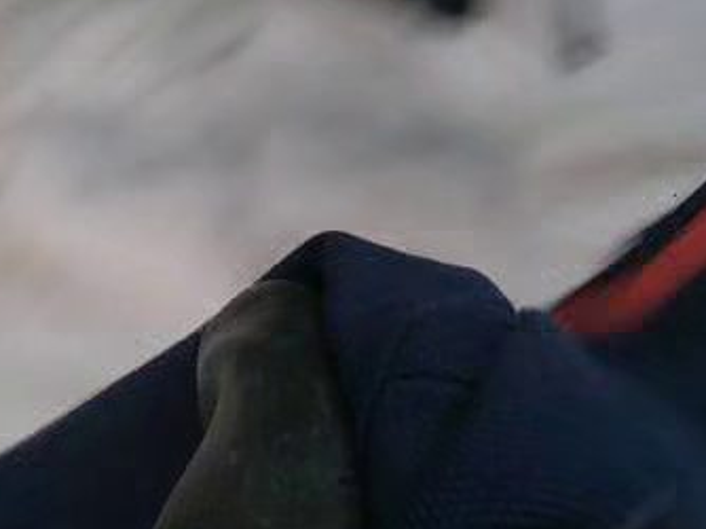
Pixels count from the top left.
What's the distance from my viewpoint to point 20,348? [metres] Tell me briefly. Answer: From the lens, point 20,348 is about 0.795 m away.
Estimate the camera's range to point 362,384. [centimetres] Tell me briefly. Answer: The camera sees point 362,384 at a depth of 6.9 cm.
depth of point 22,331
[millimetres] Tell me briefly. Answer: The depth of point 22,331 is 803 mm.
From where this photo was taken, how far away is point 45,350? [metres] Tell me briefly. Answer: In camera coordinates, point 45,350 has a depth of 0.796 m.
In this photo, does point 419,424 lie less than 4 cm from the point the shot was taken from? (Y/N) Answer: N.
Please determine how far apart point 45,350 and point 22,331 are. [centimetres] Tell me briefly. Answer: A straight line from point 45,350 to point 22,331 would be 3.2 cm long.
